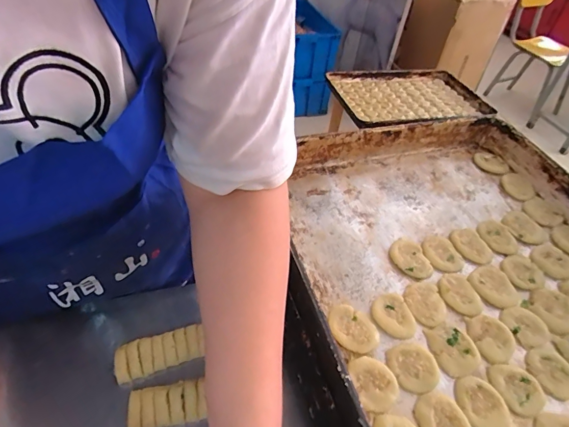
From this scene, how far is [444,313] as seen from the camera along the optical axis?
0.398m

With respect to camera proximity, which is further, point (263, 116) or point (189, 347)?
point (189, 347)

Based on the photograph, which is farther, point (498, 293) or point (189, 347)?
point (189, 347)

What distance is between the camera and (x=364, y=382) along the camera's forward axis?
341 millimetres

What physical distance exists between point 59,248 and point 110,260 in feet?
0.236

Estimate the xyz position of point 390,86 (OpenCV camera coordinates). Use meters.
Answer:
(0.468, -0.564, 1.698)

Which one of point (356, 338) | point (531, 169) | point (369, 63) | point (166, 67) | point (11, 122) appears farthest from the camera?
point (369, 63)

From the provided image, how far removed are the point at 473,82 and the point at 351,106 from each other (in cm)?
117.5

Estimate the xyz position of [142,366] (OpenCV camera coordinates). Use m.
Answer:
(-0.167, 0.181, 0.448)

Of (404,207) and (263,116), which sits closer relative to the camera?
(263,116)

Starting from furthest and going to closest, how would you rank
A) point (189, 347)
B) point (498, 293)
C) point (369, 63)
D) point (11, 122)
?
point (369, 63)
point (189, 347)
point (498, 293)
point (11, 122)

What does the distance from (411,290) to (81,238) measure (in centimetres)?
34.8

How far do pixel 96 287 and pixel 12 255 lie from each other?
12.0 cm

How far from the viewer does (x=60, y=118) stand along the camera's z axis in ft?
0.659

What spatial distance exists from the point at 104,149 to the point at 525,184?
1.843 feet

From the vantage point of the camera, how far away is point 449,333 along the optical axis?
1.257ft

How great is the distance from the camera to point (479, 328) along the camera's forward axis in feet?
1.293

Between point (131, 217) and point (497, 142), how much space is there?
54.4 centimetres

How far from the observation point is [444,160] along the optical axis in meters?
0.583

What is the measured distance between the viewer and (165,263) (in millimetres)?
541

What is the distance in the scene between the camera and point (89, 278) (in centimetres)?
44.4

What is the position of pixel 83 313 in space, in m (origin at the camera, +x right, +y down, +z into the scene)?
(-0.264, 0.132, 0.499)

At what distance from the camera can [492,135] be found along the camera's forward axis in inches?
23.76
